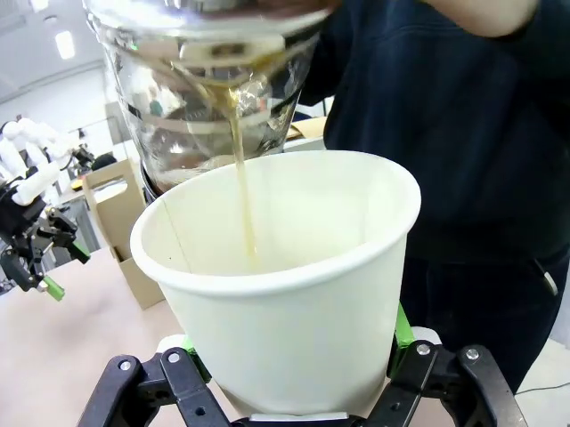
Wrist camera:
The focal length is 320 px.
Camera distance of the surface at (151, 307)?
0.49 m
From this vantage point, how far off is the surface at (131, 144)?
5.62 m
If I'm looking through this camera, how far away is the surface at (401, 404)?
0.08 m
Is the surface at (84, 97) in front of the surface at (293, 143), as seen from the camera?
No
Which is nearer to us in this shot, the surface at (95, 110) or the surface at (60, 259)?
The surface at (60, 259)
